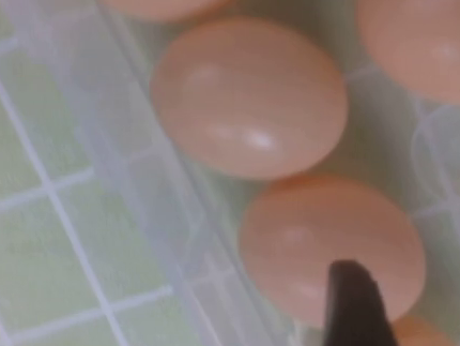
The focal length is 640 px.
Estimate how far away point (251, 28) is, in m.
0.167
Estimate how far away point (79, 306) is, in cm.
23.0
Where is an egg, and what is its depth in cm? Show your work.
Location: (249, 98)
Edge pixels: (163, 54), (337, 141)
Size in the image = √((337 − 163)² + (141 − 54)²) = 195 px
True size ≈ 5.2 cm
Distance = focal length × true size / size in the image = 640 × 5.2 / 195 = 17.1 cm
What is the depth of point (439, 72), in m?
0.159
